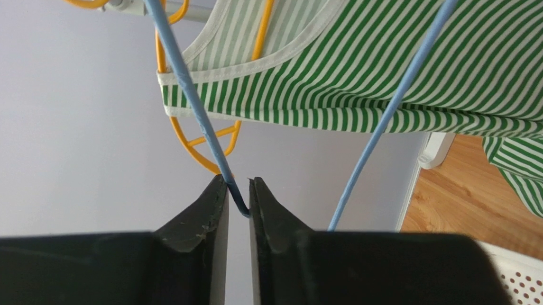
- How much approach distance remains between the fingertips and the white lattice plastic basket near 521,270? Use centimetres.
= 4.3
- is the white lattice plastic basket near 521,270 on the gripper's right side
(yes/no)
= yes
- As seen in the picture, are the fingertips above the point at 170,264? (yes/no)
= yes
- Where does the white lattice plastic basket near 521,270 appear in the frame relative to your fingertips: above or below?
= below
